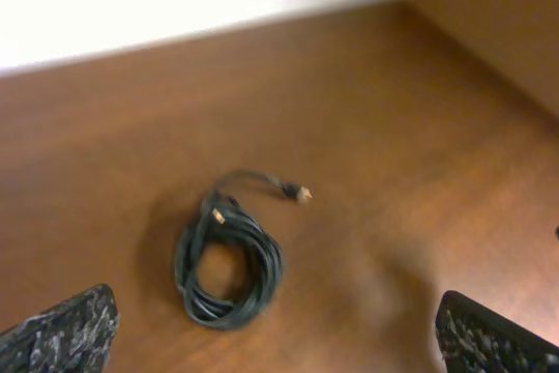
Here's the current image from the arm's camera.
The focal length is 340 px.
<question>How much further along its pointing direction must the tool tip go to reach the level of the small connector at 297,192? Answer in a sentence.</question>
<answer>Ignoring sideways offset, the small connector at 297,192 is ahead of the fingertips along the tool axis by 12.2 inches.</answer>
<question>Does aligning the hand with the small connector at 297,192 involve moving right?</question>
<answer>yes</answer>
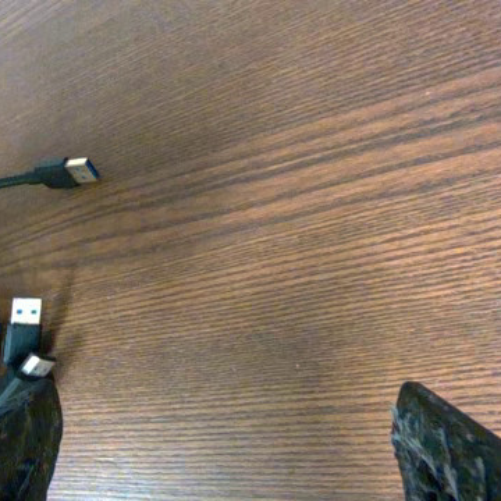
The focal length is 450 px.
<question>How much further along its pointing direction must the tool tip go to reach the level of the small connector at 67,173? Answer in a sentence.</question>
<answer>Ignoring sideways offset, the small connector at 67,173 is ahead of the fingertips along the tool axis by 5.8 inches.</answer>
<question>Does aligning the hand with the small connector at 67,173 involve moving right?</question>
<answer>no</answer>
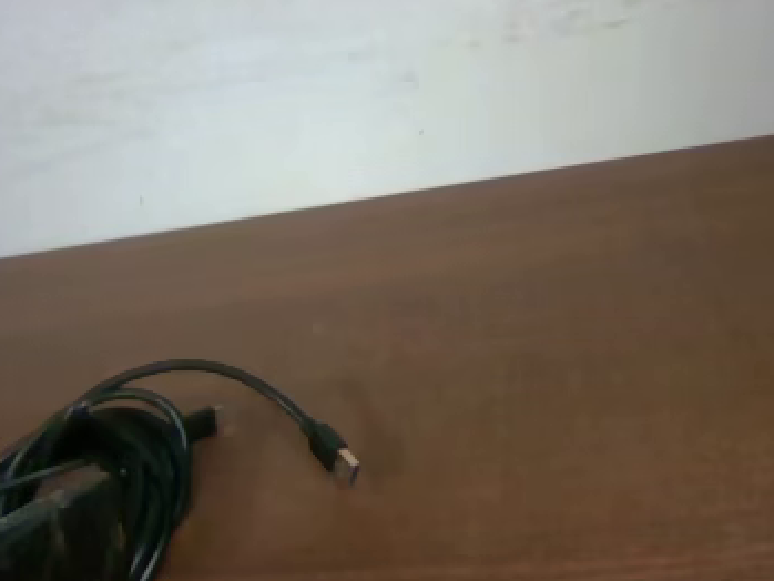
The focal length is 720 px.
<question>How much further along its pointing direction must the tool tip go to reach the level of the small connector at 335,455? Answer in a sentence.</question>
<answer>Ignoring sideways offset, the small connector at 335,455 is ahead of the fingertips along the tool axis by 8.2 inches.</answer>
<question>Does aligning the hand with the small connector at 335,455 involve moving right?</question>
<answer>no</answer>
